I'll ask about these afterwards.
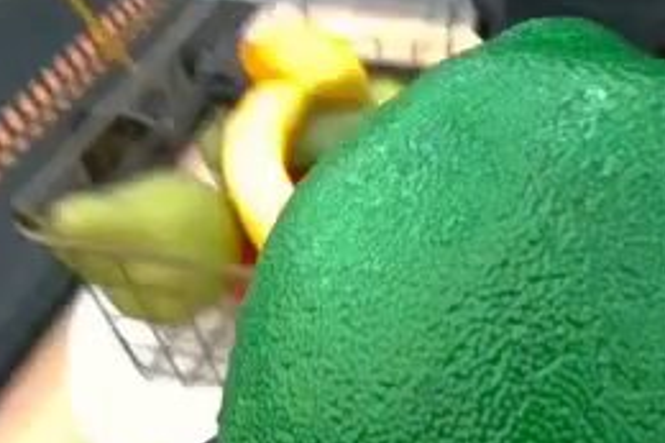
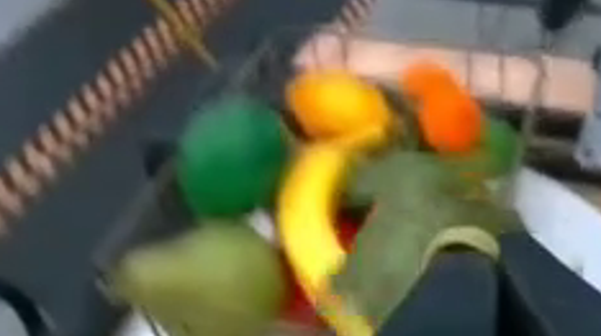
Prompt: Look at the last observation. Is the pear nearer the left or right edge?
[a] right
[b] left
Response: [b] left

